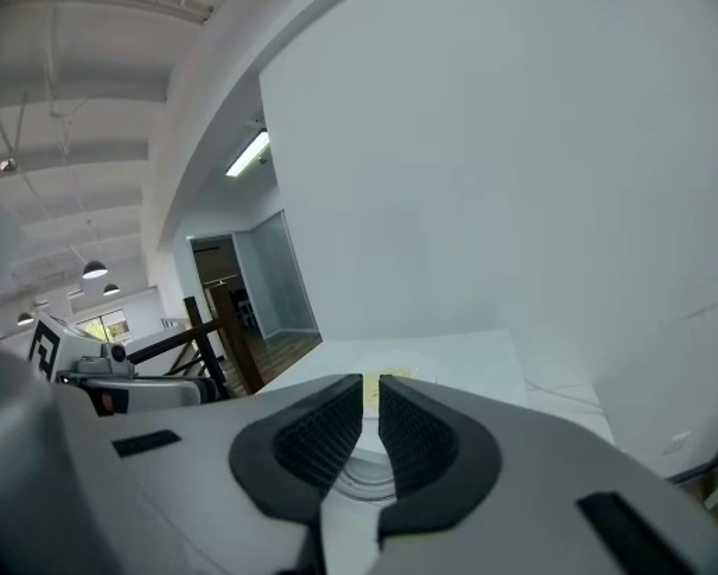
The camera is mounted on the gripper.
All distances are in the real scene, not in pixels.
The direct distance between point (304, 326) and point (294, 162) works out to 383.7 cm.
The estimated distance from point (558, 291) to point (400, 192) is 43.1 cm.
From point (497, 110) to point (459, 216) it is 24.9 cm.
